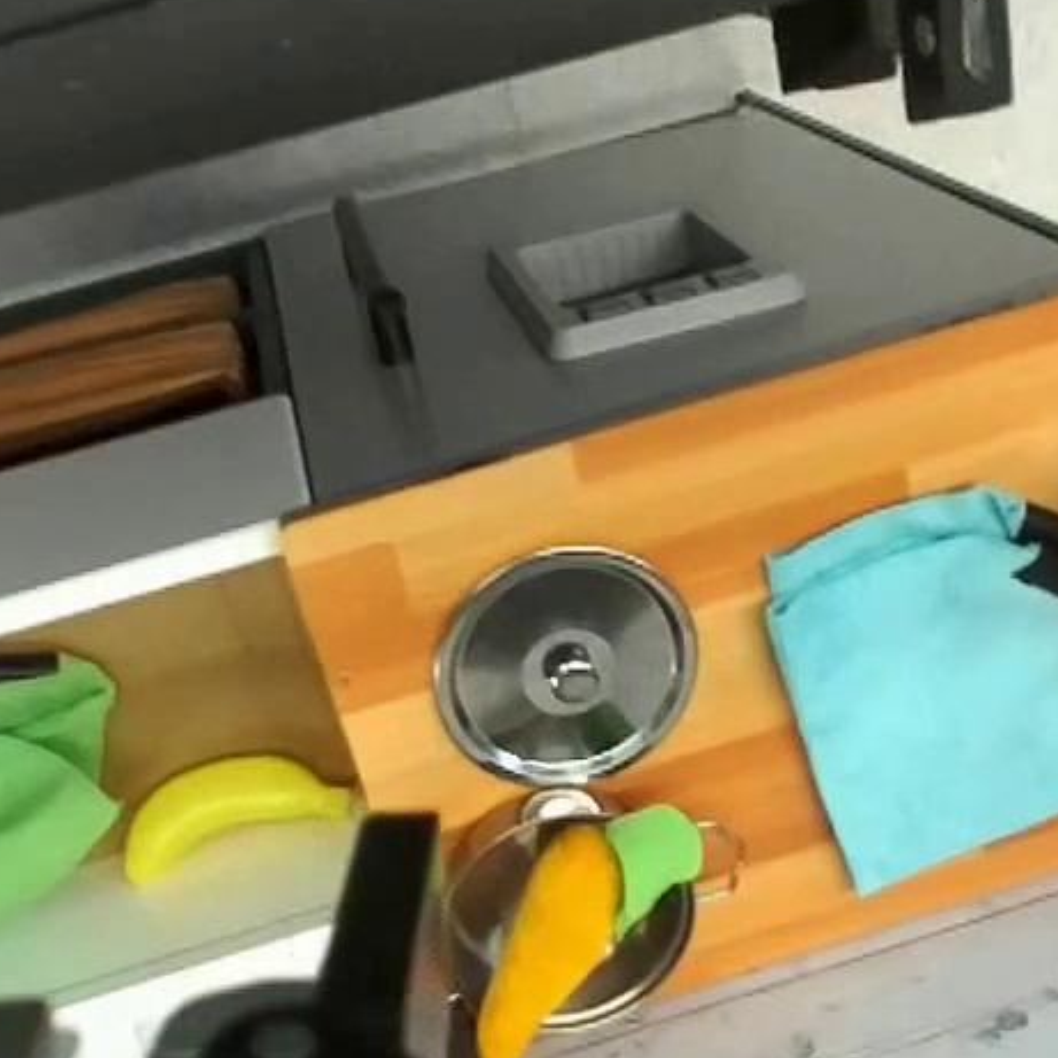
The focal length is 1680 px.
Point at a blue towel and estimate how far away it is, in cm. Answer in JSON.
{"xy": [985, 701], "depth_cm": 67.1}
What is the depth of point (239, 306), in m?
0.934
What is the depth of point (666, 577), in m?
0.620
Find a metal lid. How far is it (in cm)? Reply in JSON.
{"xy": [568, 643], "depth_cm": 62.4}
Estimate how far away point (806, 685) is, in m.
0.651
